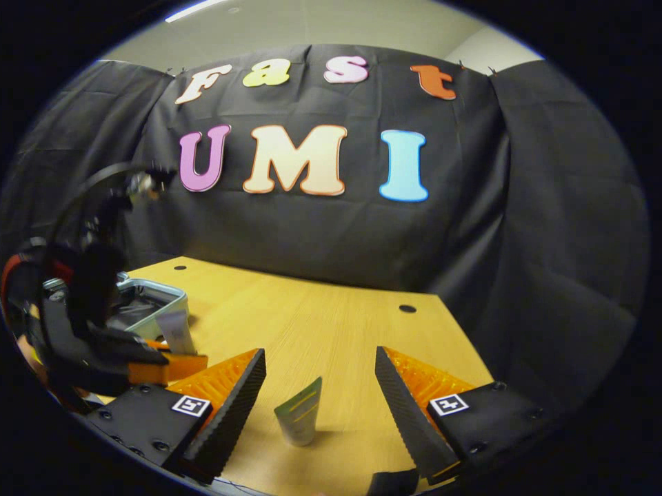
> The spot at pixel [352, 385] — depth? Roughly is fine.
I'd say 31 cm.
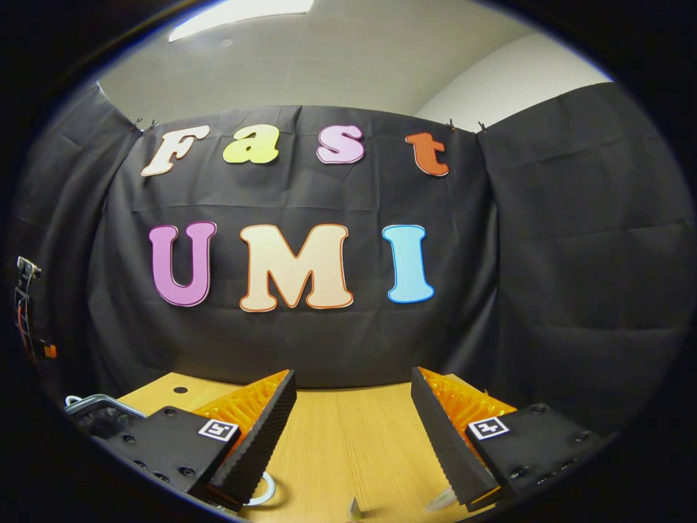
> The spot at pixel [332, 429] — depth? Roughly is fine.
I'd say 46 cm.
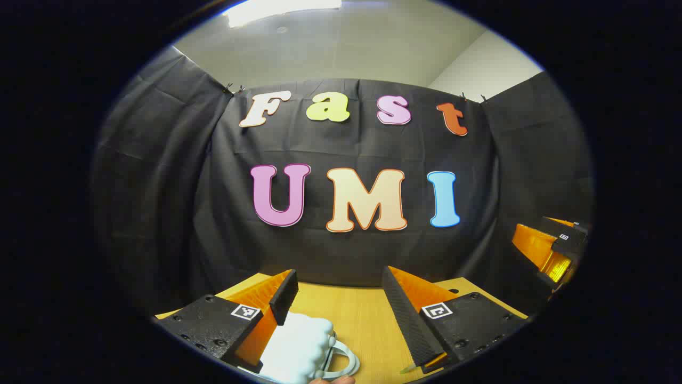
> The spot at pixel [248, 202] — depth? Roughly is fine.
I'd say 74 cm.
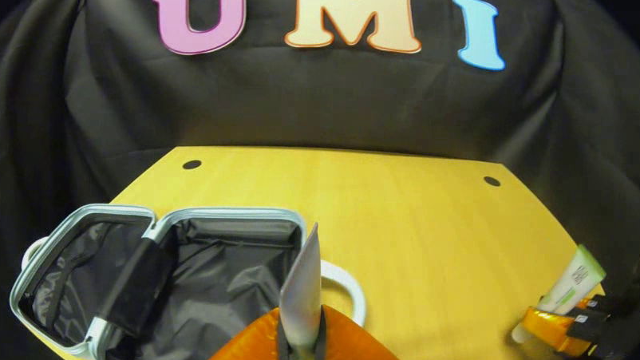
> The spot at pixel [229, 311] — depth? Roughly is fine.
I'd say 27 cm.
